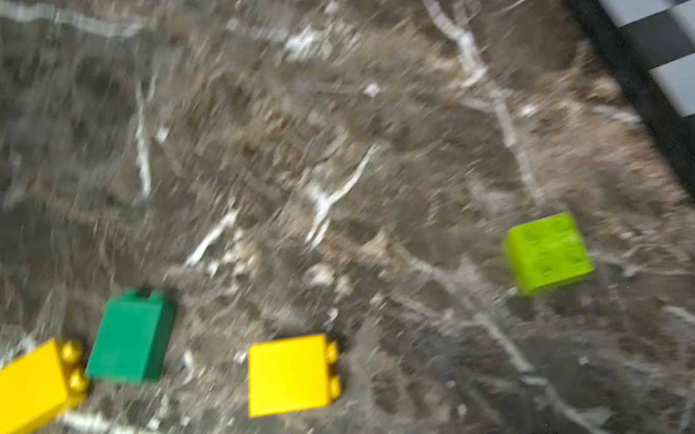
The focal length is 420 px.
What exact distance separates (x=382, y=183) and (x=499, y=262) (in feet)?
0.267

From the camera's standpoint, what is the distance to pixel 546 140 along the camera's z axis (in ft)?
0.833

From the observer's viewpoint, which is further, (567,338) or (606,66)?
(606,66)

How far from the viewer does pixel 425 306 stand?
22.6cm

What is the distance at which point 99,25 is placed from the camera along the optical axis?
0.336m

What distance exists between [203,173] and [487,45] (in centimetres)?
20.4

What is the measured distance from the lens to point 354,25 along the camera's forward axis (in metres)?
0.306

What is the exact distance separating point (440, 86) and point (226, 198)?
0.503 ft

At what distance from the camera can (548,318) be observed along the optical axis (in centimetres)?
21.6

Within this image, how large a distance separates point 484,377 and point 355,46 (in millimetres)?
217

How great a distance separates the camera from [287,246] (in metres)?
0.249

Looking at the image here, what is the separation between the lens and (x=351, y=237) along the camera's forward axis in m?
0.246

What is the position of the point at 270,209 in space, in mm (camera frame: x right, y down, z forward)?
(-45, -4, 259)

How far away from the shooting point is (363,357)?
0.220 metres

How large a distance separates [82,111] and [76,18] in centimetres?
8.5

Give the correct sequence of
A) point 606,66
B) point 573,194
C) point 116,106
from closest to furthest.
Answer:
point 573,194 < point 606,66 < point 116,106

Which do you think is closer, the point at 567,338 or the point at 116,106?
the point at 567,338

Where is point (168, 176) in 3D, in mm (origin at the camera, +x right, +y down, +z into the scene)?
(-112, -23, 277)

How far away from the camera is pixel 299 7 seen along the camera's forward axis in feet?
1.043

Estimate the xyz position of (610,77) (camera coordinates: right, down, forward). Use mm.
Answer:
(170, -83, 265)

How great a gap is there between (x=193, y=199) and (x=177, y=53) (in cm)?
11.2

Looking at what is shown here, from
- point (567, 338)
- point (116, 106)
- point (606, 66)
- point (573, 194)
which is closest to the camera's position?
point (567, 338)

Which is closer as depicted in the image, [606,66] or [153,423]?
[153,423]
